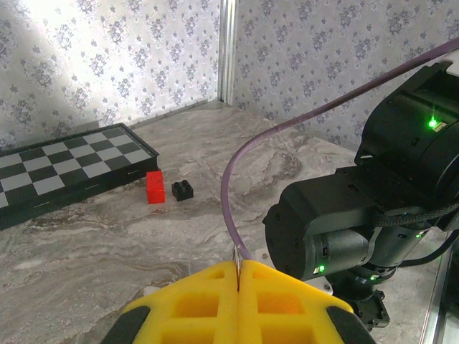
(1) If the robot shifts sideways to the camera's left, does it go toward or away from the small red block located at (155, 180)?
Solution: toward
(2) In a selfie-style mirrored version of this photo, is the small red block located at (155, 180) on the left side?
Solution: no
